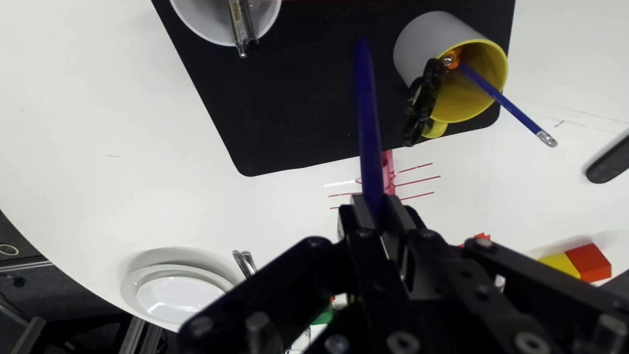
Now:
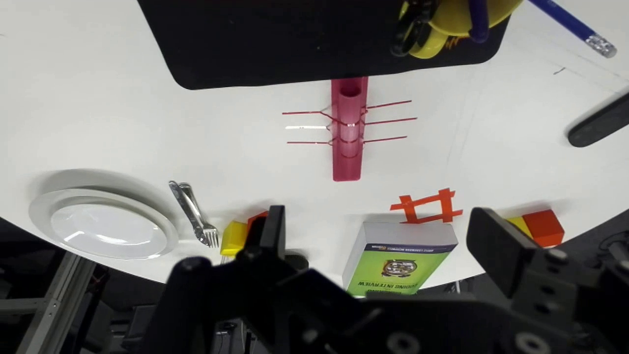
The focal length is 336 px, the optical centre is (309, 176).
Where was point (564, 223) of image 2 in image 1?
[609, 256]
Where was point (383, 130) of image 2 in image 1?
[411, 189]
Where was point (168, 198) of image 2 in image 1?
[232, 266]
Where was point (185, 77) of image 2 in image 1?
[246, 168]
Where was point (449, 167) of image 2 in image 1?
[480, 214]
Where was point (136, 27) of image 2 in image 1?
[210, 138]
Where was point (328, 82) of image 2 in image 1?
[358, 158]
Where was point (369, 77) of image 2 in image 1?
[393, 150]
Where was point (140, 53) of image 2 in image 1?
[212, 155]
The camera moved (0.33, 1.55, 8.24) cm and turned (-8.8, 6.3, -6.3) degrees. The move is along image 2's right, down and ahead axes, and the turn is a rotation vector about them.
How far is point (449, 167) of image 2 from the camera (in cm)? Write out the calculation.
In image 1: (480, 214)
Lens distortion: small
Without the rotation = (480, 214) rotated by (8.8, -6.3, 6.3) degrees = (432, 177)
Parallax in x = 432 - 449 = -17 px
Pixels from centre = 432 - 309 = 123 px
Depth = (focal length × move right - pixels from centre × move ahead) / parallax = (336 × 0.33 - 123 × 8.24) / (-17) = (110.88 - 1013.52) / (-17) = -902.64 / (-17) = 53.1 cm
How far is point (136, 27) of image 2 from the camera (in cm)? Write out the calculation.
In image 1: (210, 138)
Lens distortion: small
Without the rotation = (210, 138) rotated by (8.8, -6.3, 6.3) degrees = (172, 68)
Parallax in y = 68 - 27 = 41 px
Pixels from centre = 68 - 176 = -108 px
Depth = (focal length × move down - pixels from centre × move ahead) / parallax = (336 × 1.55 - (-108) × 8.24) / 41 = (520.8 - (-889.92)) / 41 = 1410.72 / 41 = 34.4 cm
